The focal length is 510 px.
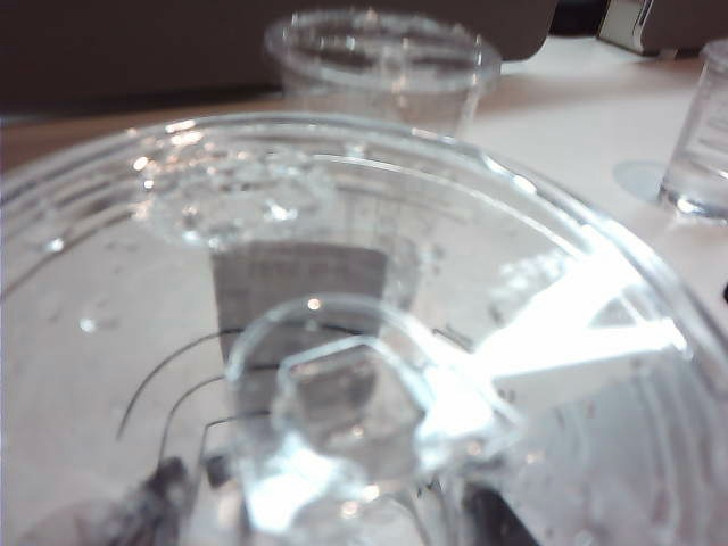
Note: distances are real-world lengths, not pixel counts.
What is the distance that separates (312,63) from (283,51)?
0.01 meters

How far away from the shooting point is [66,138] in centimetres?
43.2

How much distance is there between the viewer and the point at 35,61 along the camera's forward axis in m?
0.41

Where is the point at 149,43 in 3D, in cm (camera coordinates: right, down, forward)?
(-18.9, -19.5, 43.8)

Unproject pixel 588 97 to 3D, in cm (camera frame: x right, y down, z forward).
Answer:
(27.2, -22.4, 65.6)

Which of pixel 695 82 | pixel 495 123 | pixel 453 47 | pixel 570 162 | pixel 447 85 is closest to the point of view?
pixel 447 85

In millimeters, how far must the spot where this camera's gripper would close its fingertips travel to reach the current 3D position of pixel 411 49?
168

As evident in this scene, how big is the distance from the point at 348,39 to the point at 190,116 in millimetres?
334

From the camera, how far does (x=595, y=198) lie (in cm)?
44.0

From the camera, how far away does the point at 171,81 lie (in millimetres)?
468

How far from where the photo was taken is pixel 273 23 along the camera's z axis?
1.573ft

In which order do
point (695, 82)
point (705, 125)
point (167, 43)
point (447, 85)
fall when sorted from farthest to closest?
point (695, 82)
point (167, 43)
point (705, 125)
point (447, 85)

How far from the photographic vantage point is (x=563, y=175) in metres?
0.47

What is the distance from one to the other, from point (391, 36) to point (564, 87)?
0.55 m

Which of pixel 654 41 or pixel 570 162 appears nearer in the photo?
pixel 570 162

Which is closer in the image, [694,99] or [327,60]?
[327,60]

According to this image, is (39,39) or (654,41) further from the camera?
(654,41)

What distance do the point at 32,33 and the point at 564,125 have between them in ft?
1.65

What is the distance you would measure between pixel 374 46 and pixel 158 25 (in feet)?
1.04

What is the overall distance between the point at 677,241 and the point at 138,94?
470 millimetres

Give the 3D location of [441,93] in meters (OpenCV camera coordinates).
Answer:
(0.024, -0.064, 0.182)

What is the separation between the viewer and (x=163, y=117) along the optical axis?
48.0cm

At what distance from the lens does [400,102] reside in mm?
180

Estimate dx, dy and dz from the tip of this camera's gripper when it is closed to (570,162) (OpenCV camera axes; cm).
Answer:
(19.8, -14.5, 40.1)

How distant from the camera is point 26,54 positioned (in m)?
0.40

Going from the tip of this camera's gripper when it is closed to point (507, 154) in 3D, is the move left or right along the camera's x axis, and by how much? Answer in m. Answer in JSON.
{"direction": "right", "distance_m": 0.138}
